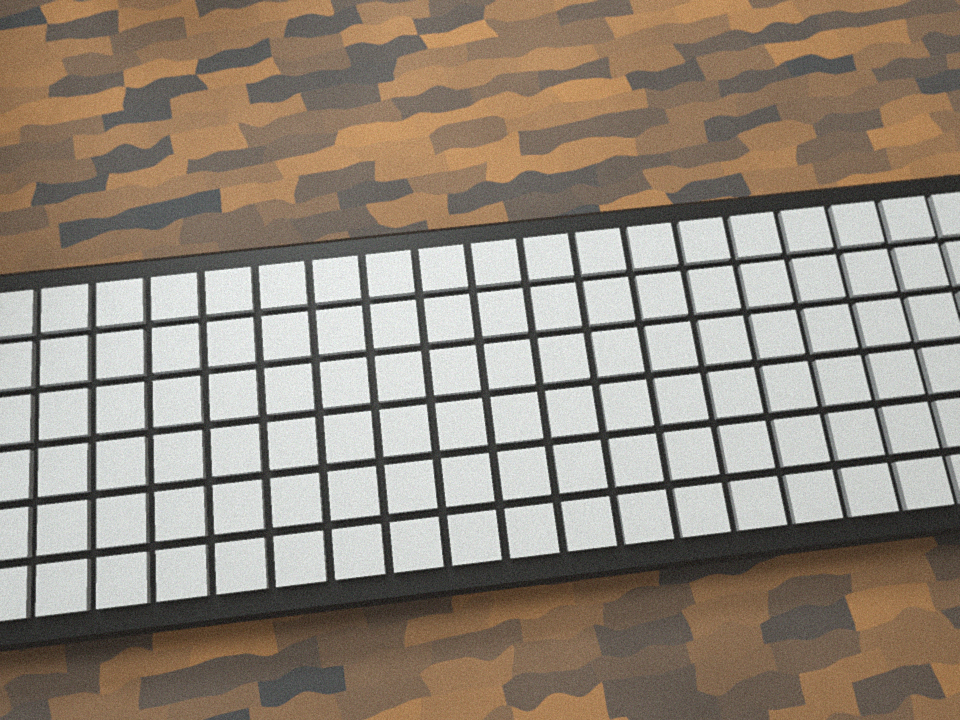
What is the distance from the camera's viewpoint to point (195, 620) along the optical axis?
0.888 feet

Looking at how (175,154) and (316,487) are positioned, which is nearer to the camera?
(316,487)

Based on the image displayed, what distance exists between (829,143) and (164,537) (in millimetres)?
288

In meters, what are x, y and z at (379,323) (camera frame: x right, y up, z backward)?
(-0.035, 0.013, -0.295)

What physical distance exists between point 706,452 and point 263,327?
6.22 inches

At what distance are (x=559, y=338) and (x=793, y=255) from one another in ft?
0.30

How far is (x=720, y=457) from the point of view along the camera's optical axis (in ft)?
0.94

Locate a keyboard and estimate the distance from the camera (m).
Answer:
(475,408), 0.287 m

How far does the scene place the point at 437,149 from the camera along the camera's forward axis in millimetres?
332

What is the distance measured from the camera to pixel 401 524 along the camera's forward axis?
27.7 cm

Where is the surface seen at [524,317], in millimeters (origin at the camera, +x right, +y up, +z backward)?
(16, 15, -296)

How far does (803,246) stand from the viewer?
0.30 metres

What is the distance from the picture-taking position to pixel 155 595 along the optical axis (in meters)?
0.27

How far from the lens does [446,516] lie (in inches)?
11.04

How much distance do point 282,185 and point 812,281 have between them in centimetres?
20.1

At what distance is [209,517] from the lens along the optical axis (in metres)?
0.28

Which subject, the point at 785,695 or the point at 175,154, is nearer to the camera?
the point at 785,695
